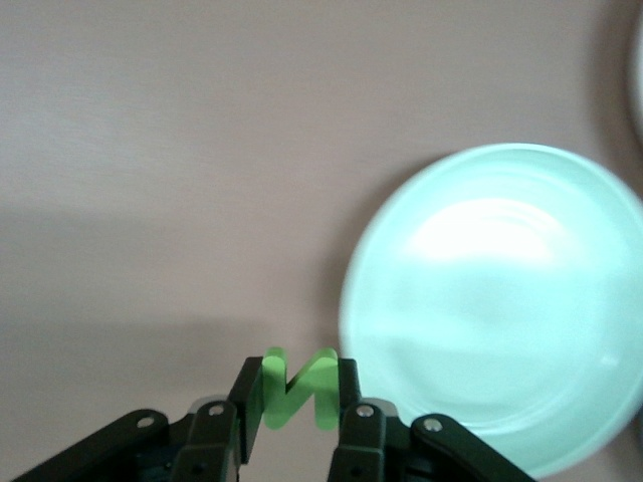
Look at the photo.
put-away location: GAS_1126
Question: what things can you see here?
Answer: black gripper fingers, green letter, pale teal round dish, part of a pale rim at the right edge

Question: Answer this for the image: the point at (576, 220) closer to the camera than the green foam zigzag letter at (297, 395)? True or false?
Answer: false

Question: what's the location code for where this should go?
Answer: GAS_1126

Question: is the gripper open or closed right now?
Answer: closed on a green letter

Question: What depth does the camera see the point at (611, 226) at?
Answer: 9.2 in

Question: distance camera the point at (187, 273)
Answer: 8.6 in

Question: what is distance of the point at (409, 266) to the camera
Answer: 8.8 in

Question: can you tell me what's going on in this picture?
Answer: a black gripper is holding a green zigzag-shaped letter next to a shiny pale teal round dish on a plain light surface.

